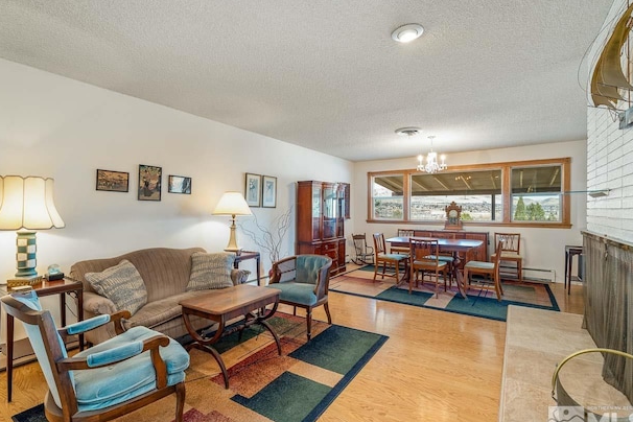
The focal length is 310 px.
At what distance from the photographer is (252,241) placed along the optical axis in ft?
15.6

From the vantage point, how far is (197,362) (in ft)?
8.56

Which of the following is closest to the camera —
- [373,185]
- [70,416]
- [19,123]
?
[70,416]

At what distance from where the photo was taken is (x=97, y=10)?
1892mm

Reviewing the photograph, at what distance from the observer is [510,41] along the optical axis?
86.9 inches

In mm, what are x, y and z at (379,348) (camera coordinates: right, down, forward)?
(600, 1303, 2892)

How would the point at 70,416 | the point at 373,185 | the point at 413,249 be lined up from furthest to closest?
1. the point at 373,185
2. the point at 413,249
3. the point at 70,416

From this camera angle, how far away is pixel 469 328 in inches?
132

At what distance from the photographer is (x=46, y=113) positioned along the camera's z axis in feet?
8.94

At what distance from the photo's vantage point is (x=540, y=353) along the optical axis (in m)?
2.54

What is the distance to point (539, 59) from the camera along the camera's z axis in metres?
2.45

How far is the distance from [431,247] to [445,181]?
2.44m

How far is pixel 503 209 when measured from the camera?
598cm

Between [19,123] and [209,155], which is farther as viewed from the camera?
[209,155]

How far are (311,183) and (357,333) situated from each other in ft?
9.80

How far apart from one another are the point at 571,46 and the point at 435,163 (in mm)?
2785

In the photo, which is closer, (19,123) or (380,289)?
(19,123)

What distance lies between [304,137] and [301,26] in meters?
3.06

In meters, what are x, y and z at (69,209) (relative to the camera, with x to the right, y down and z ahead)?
(-2.32, -0.01, 2.86)

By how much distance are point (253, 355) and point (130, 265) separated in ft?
4.67

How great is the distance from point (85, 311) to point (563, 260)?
6.94m

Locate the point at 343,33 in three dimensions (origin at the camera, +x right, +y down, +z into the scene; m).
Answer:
(0.19, -1.23, 2.12)

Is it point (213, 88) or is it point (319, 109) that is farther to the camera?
point (319, 109)
